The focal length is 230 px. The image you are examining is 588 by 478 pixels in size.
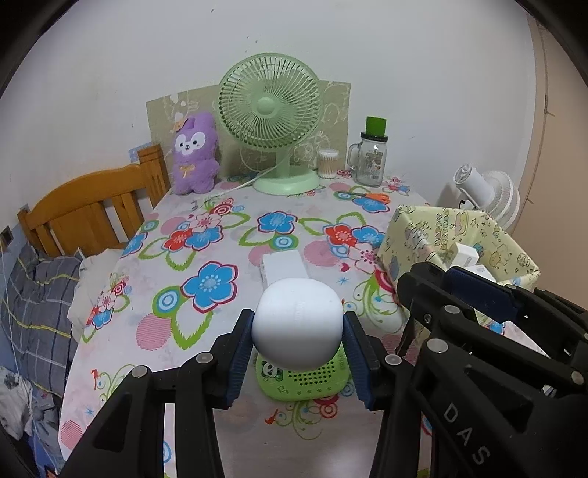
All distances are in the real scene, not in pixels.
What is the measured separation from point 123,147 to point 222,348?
76.1 centimetres

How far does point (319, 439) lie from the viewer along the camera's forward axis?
0.153 metres

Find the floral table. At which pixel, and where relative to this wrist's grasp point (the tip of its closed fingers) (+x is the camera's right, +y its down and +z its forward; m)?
(176, 331), offset (-0.146, 0.056, 0.108)

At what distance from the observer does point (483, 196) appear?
0.570 meters

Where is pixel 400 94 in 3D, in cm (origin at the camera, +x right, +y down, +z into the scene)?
(32.7, -51.0, 51.8)

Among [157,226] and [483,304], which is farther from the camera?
[157,226]

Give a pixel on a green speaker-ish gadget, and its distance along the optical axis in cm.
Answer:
[305,379], 19.7 cm

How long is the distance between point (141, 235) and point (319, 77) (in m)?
0.607

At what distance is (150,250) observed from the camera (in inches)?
14.21

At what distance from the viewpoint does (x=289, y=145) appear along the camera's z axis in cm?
43.5

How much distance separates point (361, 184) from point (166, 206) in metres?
0.514

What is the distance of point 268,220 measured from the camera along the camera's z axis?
1.397 feet

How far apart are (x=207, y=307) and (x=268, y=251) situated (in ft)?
0.431

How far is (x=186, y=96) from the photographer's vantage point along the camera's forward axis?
0.455 metres

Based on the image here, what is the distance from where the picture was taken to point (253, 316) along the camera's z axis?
113mm

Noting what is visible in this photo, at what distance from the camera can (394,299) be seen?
0.911 ft

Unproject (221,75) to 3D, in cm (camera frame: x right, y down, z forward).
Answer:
(-20.3, -49.0, 44.0)

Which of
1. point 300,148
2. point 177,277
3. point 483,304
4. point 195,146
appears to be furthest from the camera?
point 300,148
